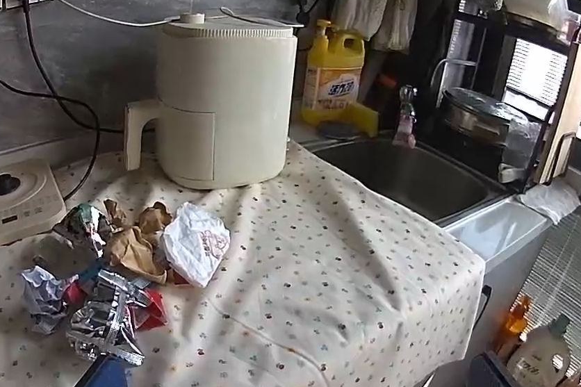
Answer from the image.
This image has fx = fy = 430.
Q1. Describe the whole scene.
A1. A cream air fryer stands on a counter covered with a patterned cloth, with a pile of crumpled wrappers and brown paper in front of it. Behind and to the right are a metal sink, a yellow jug and a dark rack holding kitchen items. More bottles stand low down at the right edge.

Q2. Looking at the picture, what's the actual width of the white crumpled wrapper at (196, 244)?
A2. 2.9 inches

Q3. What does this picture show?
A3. It shows a kitchen counter with a cream air fryer and a heap of crumpled wrappers, next to a sink.

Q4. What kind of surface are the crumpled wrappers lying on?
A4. They are on a pale cloth with a small colourful pattern.

